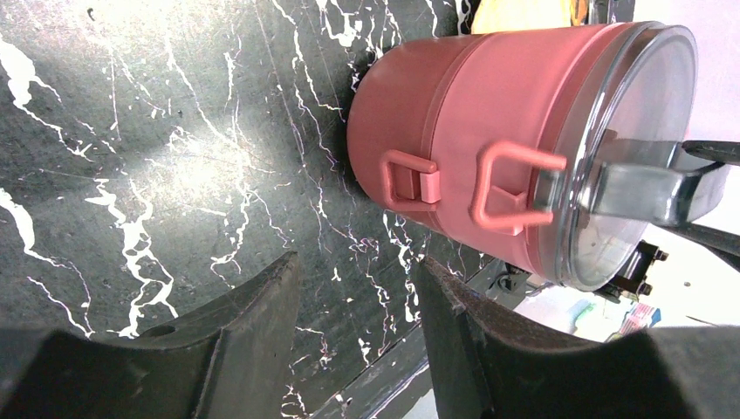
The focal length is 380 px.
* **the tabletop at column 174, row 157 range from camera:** 0.227 meters
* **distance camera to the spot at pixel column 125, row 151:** 0.210 meters
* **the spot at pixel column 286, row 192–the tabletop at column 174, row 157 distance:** 0.081 meters
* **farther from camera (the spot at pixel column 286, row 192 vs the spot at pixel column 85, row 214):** The spot at pixel column 286, row 192
